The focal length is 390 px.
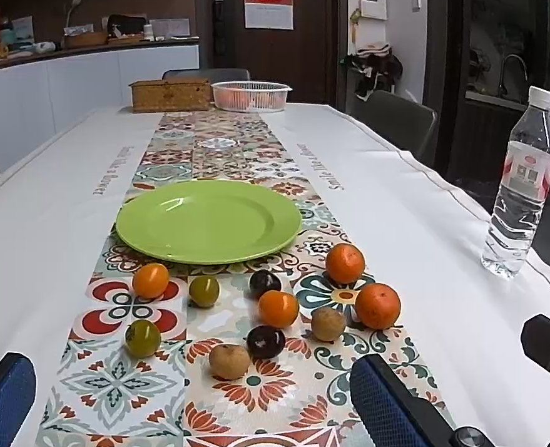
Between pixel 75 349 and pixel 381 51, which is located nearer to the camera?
pixel 75 349

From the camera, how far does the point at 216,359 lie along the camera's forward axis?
24.8cm

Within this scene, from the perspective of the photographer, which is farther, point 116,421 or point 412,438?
point 116,421

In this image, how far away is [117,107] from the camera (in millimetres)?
1252

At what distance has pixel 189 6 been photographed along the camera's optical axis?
2047 mm

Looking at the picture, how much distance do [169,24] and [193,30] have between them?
150 mm

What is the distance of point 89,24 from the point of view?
194.8 cm

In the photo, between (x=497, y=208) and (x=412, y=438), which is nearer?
(x=412, y=438)

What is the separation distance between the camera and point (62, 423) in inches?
7.83

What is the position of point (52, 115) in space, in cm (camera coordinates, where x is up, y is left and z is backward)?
(63.8, 122.1, -185.4)

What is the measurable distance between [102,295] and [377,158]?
63.6 centimetres

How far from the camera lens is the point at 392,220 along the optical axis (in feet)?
1.710

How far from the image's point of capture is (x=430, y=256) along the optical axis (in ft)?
1.454

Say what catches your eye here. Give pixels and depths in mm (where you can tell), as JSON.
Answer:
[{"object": "water bottle", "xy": [519, 185]}, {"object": "white basket", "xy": [251, 96], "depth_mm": 1157}, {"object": "patterned runner", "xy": [134, 416], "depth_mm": 217}, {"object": "wicker box", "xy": [169, 96], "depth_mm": 1144}, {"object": "empty green plate", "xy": [208, 220], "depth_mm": 465}]

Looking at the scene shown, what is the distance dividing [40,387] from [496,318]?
41.7cm

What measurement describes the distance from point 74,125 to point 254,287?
95.3cm

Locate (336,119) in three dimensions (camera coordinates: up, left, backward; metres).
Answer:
(0.324, -0.202, -1.172)

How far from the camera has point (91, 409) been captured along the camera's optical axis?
0.215 m
